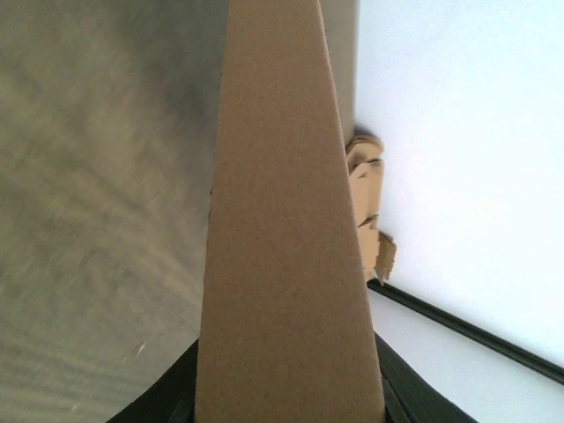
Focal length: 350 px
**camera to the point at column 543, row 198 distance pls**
50.9 cm

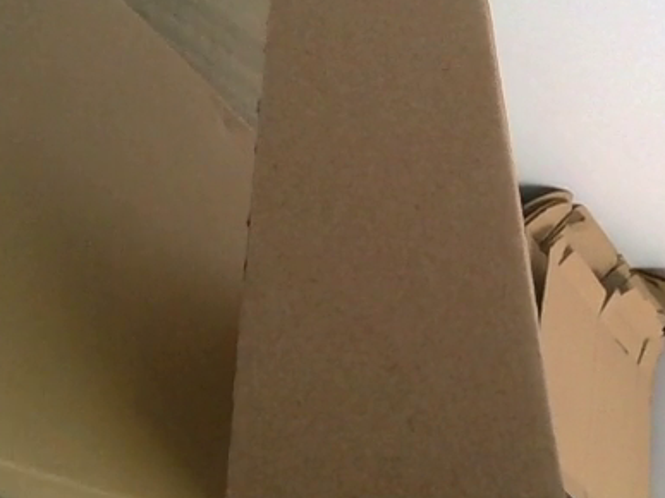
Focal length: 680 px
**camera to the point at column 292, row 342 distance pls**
7.3 cm

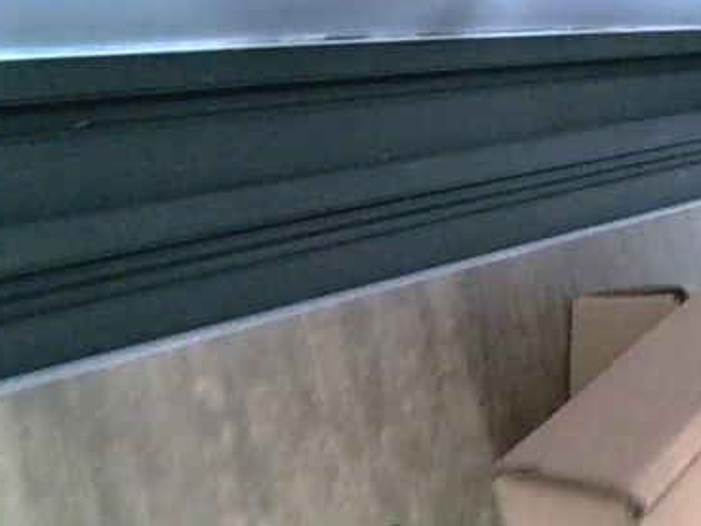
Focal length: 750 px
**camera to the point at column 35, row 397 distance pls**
12.7 cm

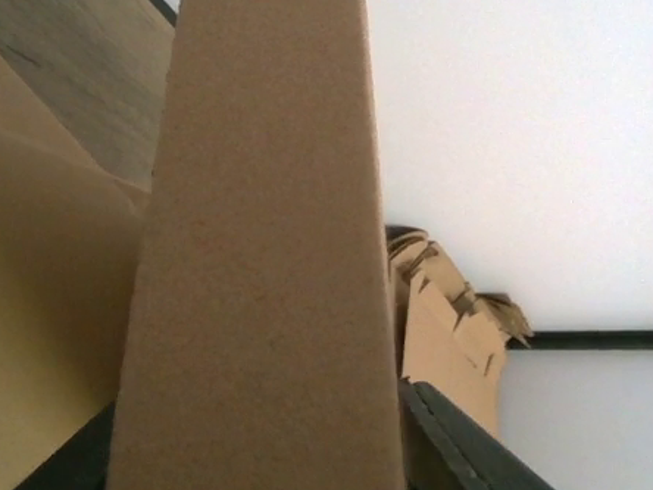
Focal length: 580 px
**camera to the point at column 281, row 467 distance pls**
6.5 cm

